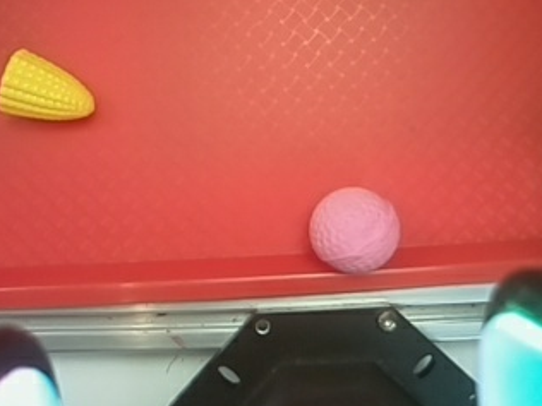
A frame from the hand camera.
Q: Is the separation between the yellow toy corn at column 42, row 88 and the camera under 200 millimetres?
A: no
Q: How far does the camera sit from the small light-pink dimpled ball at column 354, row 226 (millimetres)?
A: 250 millimetres
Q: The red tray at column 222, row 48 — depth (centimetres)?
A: 28.3 centimetres
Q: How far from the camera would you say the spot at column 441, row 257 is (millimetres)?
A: 276 millimetres
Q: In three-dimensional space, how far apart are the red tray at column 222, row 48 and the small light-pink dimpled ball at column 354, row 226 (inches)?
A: 4.4 inches
